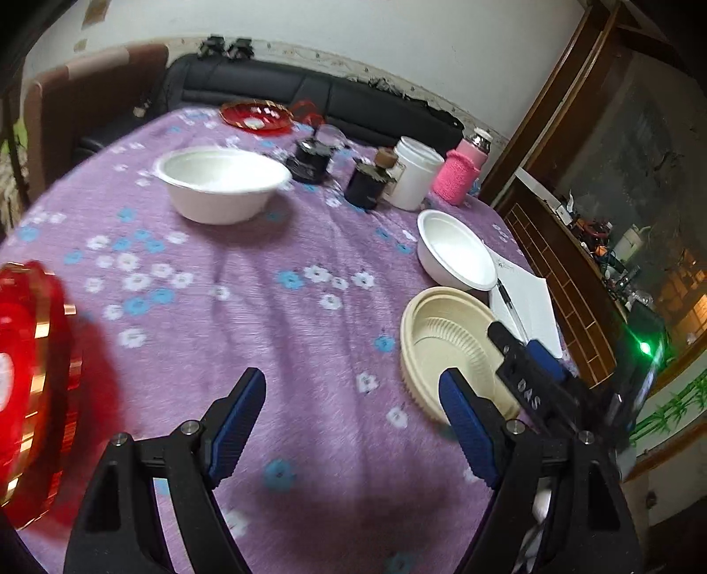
Can you tell how far the surface at <326, 417> is from the camera?
A: 1.8 cm
B: 3.9 cm
C: 18.4 cm
D: 8.4 cm
C
I'm trying to figure out if the surface at <544, 169> or the surface at <576, 353> is closer to the camera. Which?
A: the surface at <544, 169>
B: the surface at <576, 353>
B
Looking at this photo, would you say the surface at <312, 80> is nearer to the camera than the surface at <308, 144>?
A: No
B: Yes
A
how far away is the surface at <217, 471> from the camera in this shot
A: 26.5 cm
B: 12.6 cm
C: 6.0 cm
D: 56.0 cm
C
Need depth of the surface at <243, 497> from the camera.
A: 8.2 cm
B: 12.6 cm
C: 19.3 cm
B
